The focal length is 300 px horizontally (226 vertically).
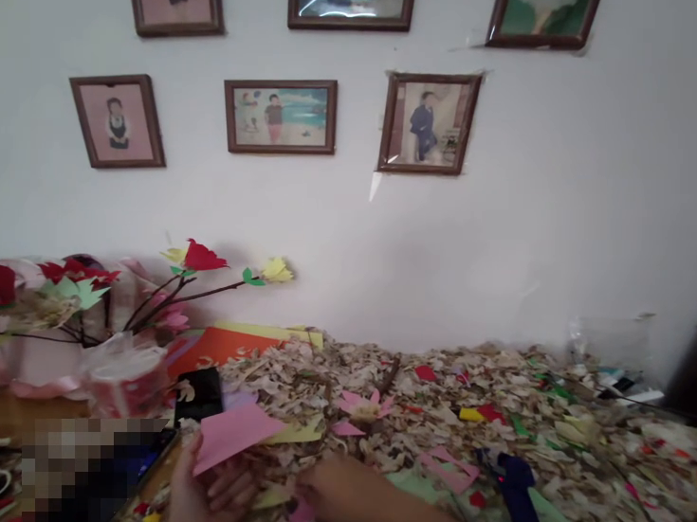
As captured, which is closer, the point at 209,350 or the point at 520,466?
the point at 520,466

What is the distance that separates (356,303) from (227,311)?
0.987 ft

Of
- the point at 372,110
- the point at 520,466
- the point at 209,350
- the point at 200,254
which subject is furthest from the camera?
the point at 209,350

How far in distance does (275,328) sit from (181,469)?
392 mm

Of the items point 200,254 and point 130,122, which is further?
point 130,122

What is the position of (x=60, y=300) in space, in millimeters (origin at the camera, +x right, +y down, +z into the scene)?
(-393, 72, 384)

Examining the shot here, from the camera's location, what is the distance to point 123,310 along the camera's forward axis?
51.4 cm

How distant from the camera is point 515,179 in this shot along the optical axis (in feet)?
1.980

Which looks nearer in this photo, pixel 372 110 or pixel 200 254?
pixel 200 254

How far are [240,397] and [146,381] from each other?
151mm

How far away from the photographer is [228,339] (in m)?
0.656

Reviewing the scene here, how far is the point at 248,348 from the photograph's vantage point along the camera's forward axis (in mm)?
630

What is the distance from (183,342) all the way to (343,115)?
69.4cm

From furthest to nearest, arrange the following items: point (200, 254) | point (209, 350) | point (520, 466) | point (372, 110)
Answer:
point (209, 350) > point (372, 110) > point (200, 254) > point (520, 466)

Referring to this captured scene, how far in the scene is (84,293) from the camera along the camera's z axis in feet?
1.289

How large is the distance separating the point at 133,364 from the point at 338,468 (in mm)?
330

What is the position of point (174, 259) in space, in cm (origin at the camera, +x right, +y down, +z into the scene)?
(-32.8, -0.4, 55.1)

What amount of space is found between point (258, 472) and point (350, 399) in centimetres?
18.2

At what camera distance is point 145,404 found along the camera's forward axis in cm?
42.3

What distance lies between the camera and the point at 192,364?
0.583 meters

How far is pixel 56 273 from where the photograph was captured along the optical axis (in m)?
0.413

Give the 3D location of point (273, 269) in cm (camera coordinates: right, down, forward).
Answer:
(-15.2, 2.3, 59.6)

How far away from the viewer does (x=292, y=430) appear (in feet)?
1.388
